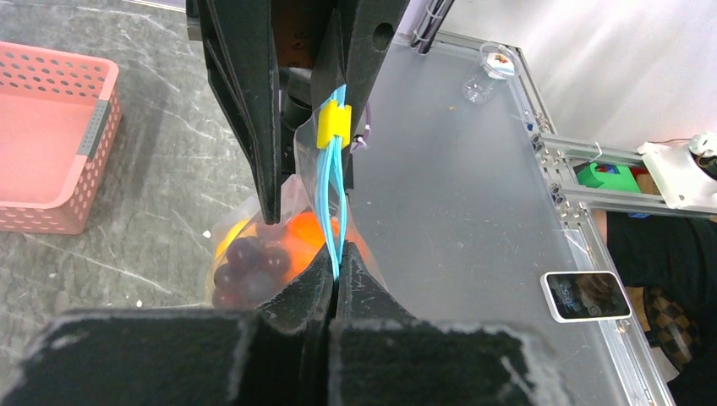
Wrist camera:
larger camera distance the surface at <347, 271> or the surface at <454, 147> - The surface at <454, 147>.
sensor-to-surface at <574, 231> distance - 0.644 m.
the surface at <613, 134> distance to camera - 1.490 m.
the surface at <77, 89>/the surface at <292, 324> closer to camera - The surface at <292, 324>.
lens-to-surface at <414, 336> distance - 0.033 m.
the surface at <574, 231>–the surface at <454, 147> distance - 0.259 m.
